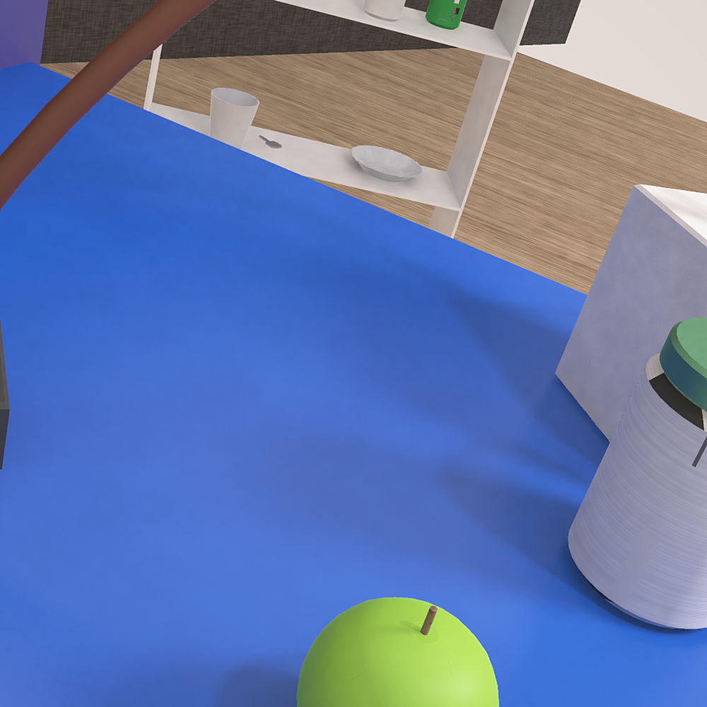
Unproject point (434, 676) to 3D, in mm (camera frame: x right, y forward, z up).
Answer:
(24, 332, -97)

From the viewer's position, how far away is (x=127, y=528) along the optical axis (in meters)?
0.44

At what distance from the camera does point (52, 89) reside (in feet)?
2.73

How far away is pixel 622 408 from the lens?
58.7cm

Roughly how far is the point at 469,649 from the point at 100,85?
250 mm

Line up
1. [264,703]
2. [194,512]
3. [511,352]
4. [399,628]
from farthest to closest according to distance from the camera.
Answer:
[511,352] > [194,512] > [264,703] > [399,628]

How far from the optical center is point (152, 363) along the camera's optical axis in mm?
546

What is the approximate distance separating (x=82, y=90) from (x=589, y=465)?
1.035 feet

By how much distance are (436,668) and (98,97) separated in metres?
0.25

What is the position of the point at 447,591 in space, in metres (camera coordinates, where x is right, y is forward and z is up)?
(0.039, 0.457, -0.099)

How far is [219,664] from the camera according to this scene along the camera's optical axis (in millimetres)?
391

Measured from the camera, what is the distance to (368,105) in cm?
359.5

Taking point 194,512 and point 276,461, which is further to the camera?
point 276,461

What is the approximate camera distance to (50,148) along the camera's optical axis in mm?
429

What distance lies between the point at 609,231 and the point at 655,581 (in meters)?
2.81

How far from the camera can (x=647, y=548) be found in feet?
1.49

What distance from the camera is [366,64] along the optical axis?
13.196ft

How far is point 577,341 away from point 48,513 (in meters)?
0.32

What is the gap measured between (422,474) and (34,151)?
0.754 ft

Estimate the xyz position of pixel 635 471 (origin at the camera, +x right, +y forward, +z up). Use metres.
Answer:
(0.116, 0.452, -0.048)

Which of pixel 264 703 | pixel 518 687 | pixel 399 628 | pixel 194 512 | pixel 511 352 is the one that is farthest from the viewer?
pixel 511 352

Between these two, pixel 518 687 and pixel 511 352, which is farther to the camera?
pixel 511 352
